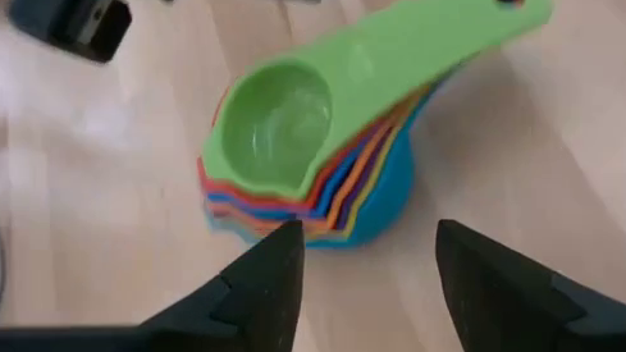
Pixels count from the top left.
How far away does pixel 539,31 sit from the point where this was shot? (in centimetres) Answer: 18.2 cm
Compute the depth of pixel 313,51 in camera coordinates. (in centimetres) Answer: 15.2 cm
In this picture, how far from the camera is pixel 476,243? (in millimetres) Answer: 90 mm
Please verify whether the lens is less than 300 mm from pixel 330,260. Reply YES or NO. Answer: YES
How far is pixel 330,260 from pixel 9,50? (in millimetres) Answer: 422 mm
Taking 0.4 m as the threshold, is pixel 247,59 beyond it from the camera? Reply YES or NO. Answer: NO
